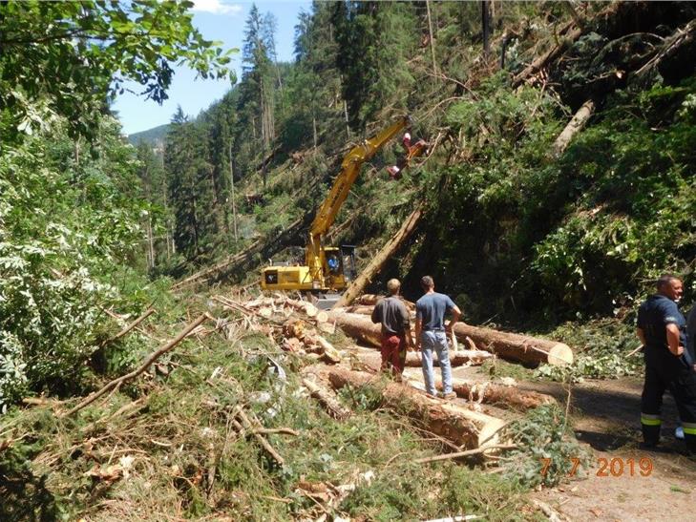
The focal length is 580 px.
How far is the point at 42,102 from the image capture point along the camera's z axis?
438cm

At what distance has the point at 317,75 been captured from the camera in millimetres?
59746

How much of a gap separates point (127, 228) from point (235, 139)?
56.1 metres

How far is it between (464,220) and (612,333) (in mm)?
6988

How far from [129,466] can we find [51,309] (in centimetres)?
173

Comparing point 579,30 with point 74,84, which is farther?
point 579,30

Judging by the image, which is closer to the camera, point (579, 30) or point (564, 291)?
point (564, 291)

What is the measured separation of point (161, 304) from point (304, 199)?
109 feet

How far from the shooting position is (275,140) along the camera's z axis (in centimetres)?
6580

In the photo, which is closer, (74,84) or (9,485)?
(74,84)

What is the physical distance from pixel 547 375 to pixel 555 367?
228 mm

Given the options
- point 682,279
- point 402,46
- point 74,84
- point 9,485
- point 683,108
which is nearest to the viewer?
point 74,84

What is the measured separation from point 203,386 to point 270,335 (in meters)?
3.89

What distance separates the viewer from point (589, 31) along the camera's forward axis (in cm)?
1707

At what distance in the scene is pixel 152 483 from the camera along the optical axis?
498cm

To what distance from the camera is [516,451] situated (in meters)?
5.69

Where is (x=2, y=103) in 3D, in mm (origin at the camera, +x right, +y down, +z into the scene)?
(-2250, -1026, 3779)

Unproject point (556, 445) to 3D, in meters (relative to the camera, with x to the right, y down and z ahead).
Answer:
(2.01, 1.78, 5.61)

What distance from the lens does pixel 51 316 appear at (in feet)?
18.6

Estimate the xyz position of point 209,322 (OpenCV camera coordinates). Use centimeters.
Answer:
(-254, 112, 1064)

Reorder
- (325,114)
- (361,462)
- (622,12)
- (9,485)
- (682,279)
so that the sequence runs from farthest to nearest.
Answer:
(325,114)
(622,12)
(682,279)
(361,462)
(9,485)

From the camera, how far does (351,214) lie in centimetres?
2498

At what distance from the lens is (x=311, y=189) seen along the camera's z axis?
4140cm
